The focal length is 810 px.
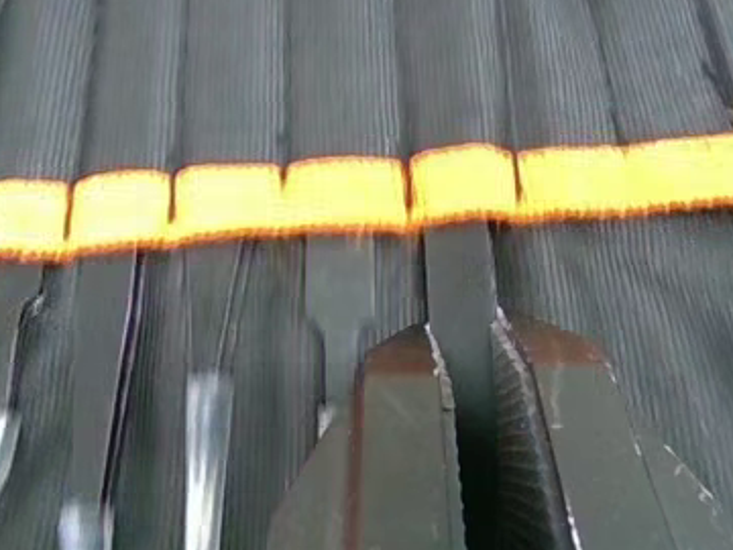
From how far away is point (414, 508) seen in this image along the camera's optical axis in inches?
2.48

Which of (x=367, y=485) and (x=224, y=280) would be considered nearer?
(x=367, y=485)

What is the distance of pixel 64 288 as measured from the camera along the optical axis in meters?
0.114

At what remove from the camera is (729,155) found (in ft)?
0.383

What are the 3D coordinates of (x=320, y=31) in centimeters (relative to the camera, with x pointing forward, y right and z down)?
(12.9, -0.7, -3.9)

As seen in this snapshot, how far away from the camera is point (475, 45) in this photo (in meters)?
0.124

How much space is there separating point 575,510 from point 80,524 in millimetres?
66

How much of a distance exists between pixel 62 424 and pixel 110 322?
15 millimetres

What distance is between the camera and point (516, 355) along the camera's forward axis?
0.083 metres

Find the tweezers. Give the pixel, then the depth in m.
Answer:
(457,276), 0.109 m

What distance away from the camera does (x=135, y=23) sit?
132 millimetres

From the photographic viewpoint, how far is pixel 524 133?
0.120 meters

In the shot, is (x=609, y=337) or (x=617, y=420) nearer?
(x=617, y=420)

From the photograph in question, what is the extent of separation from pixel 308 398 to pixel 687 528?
5.3 cm

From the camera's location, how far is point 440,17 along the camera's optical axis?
12.8cm

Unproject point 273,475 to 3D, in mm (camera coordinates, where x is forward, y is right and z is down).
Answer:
(100, -11, 25)
